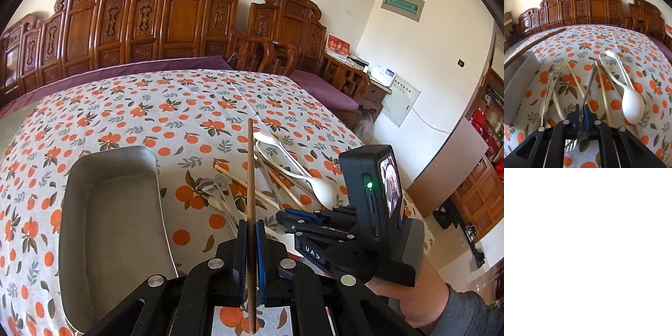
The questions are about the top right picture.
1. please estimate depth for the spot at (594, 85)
The spot at (594, 85) sits about 15.6 centimetres away.
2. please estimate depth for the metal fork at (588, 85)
The metal fork at (588, 85) sits about 15.5 centimetres away.
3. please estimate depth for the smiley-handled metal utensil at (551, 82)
The smiley-handled metal utensil at (551, 82) sits about 15.8 centimetres away.
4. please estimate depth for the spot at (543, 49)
The spot at (543, 49) sits about 27.1 centimetres away.
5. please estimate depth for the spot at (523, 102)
The spot at (523, 102) sits about 13.6 centimetres away.
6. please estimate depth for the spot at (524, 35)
The spot at (524, 35) sits about 108.3 centimetres away.
